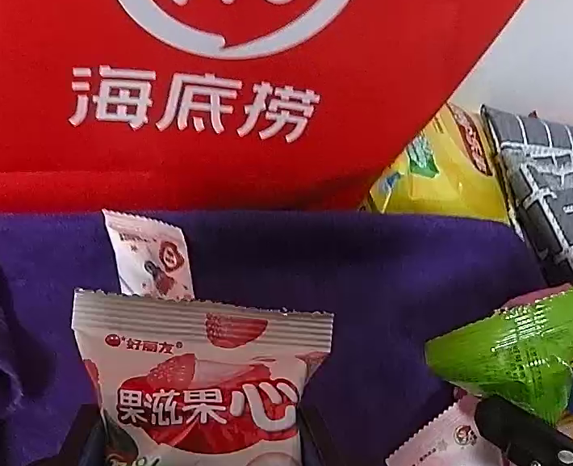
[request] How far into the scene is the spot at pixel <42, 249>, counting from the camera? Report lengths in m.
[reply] About 0.19 meters.
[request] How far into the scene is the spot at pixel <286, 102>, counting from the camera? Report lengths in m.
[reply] About 0.19 meters.
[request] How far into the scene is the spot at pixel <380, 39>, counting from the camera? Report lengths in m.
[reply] About 0.18 meters.
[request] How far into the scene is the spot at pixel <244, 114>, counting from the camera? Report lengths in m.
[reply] About 0.19 meters.
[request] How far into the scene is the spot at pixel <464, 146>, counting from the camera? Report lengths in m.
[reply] About 0.33 meters.
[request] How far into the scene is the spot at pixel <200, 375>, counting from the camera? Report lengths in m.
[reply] About 0.11 meters.
